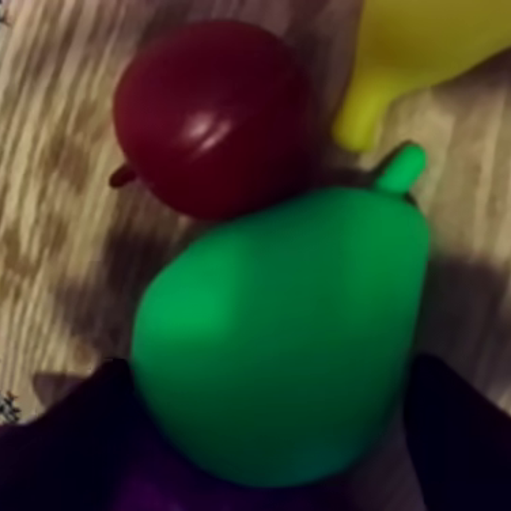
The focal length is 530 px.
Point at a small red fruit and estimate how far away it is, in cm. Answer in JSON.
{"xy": [212, 114], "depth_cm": 10.7}
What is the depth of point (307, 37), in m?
0.139
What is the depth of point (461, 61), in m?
0.115
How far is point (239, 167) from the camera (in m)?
0.113
